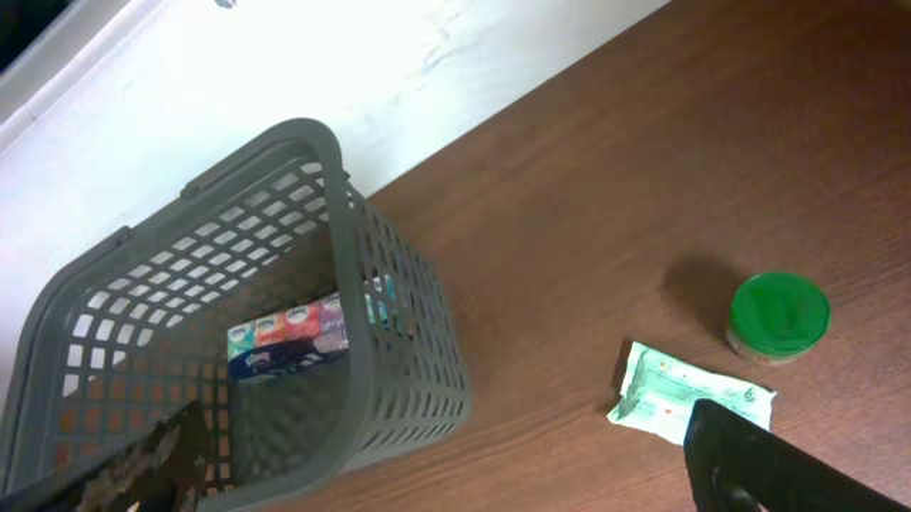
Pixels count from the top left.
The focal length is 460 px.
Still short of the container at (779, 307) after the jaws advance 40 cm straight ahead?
no

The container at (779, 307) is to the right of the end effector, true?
yes

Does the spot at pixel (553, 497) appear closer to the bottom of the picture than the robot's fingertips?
yes

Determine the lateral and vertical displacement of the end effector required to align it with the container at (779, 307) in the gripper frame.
26.1 cm to the right and 12.0 cm down

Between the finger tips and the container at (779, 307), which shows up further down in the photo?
the finger tips

